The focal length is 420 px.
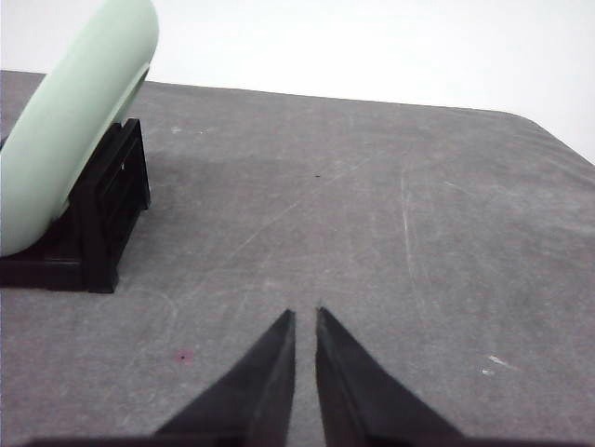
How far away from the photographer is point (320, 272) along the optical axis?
32.8 centimetres

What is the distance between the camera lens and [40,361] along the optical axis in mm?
237

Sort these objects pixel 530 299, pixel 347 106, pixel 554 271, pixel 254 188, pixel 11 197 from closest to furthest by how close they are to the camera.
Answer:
pixel 11 197
pixel 530 299
pixel 554 271
pixel 254 188
pixel 347 106

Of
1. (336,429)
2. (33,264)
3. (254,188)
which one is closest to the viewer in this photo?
(336,429)

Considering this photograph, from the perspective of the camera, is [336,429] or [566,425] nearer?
[336,429]

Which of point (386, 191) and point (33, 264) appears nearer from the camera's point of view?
point (33, 264)

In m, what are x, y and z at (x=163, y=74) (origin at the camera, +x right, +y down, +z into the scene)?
(-0.227, -0.237, 0.674)

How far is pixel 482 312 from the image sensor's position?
0.31 meters

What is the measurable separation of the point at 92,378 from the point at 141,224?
0.15 meters

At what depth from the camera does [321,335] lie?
4.16 inches

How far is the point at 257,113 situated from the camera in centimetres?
61.2

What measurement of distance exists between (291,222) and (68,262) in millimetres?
181

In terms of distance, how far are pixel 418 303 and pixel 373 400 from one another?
0.25m

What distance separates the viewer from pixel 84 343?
25.0 cm

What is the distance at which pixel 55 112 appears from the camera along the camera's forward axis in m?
0.20

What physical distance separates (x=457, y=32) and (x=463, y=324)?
21.08 inches

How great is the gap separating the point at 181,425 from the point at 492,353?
0.26 metres

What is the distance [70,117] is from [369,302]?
21.8cm

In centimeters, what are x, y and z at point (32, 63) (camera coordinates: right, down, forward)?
(-42.3, -24.5, 65.1)

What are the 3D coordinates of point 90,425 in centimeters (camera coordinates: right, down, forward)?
(-10.7, 10.1, 21.0)

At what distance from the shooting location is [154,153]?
469 millimetres

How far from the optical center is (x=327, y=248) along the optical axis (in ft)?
1.17

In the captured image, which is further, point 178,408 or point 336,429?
point 178,408
